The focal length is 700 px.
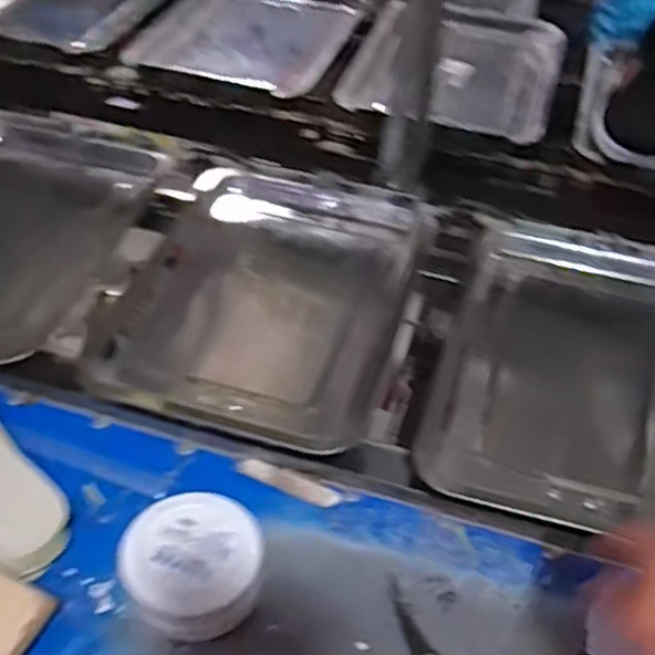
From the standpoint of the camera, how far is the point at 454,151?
0.94m

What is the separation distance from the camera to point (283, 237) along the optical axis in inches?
31.20

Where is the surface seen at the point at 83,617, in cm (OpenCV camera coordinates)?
(-19.1, 22.9, 52.0)

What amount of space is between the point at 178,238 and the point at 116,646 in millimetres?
418

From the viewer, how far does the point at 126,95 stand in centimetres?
104.8

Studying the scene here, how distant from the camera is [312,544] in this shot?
22.32 inches

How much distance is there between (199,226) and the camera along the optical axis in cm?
78.5

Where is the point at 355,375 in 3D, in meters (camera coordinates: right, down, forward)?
(0.027, 0.053, 0.683)

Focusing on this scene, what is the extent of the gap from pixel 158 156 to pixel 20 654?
0.59 metres

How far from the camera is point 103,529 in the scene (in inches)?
23.07

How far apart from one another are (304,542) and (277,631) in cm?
7.9

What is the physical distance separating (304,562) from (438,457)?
0.475ft

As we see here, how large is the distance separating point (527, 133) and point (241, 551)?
685 mm

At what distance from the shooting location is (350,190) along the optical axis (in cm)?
83.3

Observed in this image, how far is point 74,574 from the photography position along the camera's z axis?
21.45 inches

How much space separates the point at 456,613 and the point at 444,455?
0.13 m

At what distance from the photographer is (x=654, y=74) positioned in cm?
101.6

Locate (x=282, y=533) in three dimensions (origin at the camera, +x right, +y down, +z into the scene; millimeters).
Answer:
(-38, 178, 572)
